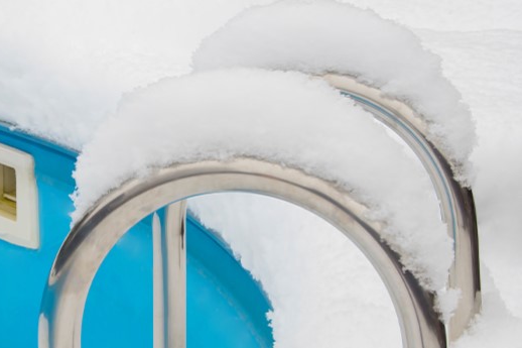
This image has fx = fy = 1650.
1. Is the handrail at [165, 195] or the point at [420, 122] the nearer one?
The handrail at [165, 195] sits closer.
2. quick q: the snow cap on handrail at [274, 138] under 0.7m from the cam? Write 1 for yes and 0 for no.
0
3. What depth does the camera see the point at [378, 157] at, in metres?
Looks like 1.704m.
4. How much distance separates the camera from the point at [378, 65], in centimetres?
Roughly 218.5cm.
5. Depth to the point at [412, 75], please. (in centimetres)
The camera is 216.4cm from the point at [412, 75].
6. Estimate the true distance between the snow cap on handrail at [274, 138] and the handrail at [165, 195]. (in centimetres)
Approximately 13.2cm.
